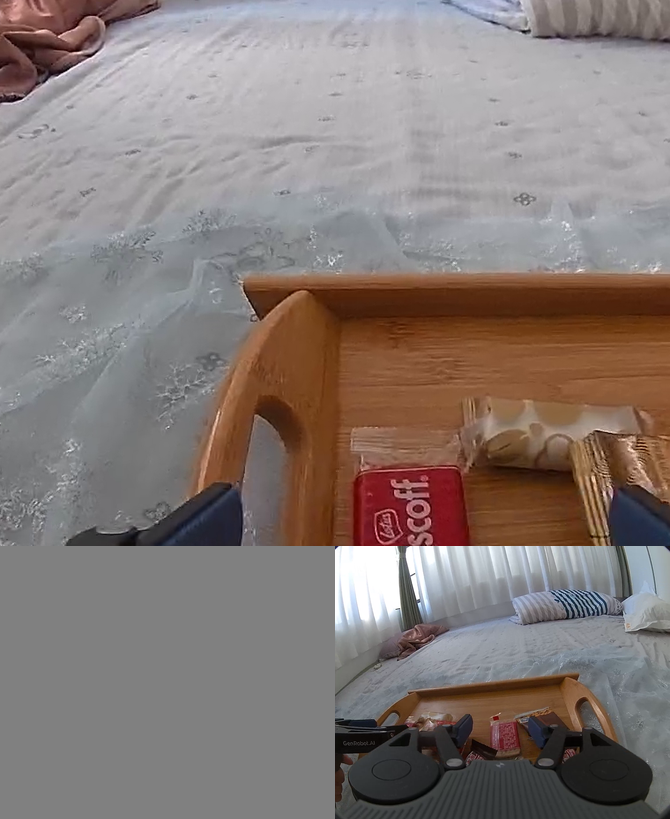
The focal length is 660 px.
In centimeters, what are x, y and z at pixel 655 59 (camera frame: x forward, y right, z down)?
(81.7, 43.9, -31.1)

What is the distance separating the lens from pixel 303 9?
3.682ft

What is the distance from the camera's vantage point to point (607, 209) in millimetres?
384

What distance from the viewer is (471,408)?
0.227 metres

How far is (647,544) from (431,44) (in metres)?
0.828

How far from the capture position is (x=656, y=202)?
0.392m

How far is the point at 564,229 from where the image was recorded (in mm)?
361

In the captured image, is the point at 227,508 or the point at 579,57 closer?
the point at 227,508

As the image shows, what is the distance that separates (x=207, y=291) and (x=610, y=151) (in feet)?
1.136

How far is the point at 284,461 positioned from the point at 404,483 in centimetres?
4.2

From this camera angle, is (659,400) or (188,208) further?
(188,208)

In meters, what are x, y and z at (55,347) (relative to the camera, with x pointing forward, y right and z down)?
(0.278, -0.127, 0.030)

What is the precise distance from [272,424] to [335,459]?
0.025m

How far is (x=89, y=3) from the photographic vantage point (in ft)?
3.734

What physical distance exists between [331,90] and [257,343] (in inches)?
18.36

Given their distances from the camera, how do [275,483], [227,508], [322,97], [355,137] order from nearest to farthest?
[227,508], [275,483], [355,137], [322,97]

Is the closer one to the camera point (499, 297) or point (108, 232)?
point (499, 297)

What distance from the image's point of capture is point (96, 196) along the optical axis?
450 millimetres

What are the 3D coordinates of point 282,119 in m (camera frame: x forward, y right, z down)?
(0.574, -0.048, -0.135)

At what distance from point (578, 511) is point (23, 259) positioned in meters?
0.317

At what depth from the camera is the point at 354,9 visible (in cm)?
110.6

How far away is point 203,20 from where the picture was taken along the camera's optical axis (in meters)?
1.096

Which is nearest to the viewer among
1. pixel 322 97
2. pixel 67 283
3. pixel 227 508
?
pixel 227 508
